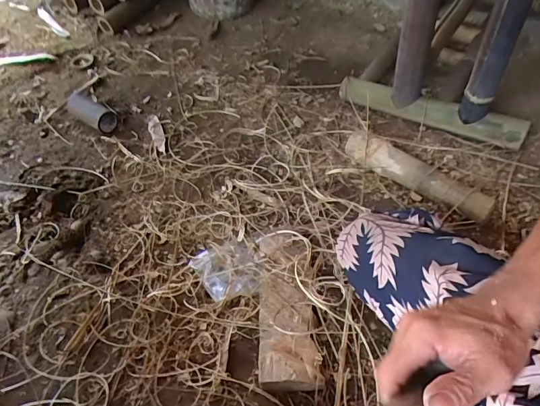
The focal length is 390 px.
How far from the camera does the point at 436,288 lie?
49.1cm

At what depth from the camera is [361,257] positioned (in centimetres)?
59.6

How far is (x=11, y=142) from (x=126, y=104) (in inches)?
13.18

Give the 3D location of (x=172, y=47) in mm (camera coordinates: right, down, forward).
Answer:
(-338, -536, 1359)

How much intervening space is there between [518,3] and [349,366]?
0.783 metres

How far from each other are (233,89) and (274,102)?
13.8 centimetres

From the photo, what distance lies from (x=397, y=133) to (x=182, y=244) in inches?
24.44

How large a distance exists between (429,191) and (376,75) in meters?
0.595

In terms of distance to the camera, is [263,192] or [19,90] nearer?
[263,192]

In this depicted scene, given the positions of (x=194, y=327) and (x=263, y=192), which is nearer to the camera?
(x=194, y=327)

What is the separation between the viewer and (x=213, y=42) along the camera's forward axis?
4.522 feet

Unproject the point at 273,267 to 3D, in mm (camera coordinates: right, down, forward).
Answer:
(7, 124, 761)

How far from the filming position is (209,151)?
3.456 feet

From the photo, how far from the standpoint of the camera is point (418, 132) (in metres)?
1.058

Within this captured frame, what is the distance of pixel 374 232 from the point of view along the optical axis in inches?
23.36

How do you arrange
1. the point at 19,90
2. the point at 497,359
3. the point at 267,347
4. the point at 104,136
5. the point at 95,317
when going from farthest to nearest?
1. the point at 19,90
2. the point at 104,136
3. the point at 95,317
4. the point at 267,347
5. the point at 497,359

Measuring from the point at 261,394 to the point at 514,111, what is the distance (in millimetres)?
972

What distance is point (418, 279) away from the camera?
0.512m

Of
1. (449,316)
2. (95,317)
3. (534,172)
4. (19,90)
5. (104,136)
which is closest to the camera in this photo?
(449,316)

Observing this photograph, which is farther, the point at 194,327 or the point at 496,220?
the point at 496,220

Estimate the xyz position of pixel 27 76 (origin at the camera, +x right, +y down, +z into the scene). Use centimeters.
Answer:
(-81.9, -42.6, 132.9)

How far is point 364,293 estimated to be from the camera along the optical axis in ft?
1.960

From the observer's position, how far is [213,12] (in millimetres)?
1379
